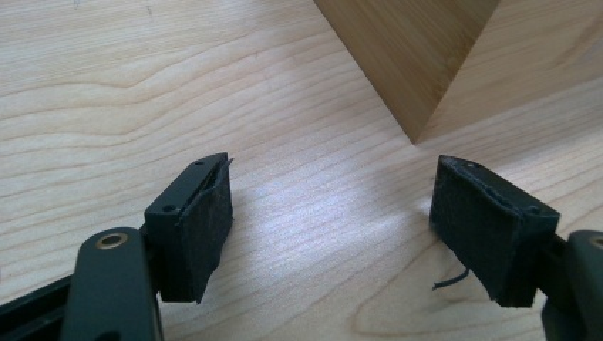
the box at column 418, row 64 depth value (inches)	4
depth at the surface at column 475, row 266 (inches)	3
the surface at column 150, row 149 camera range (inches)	5
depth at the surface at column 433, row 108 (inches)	4
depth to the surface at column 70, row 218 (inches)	4
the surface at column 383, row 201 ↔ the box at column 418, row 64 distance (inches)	2
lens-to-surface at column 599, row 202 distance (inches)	4
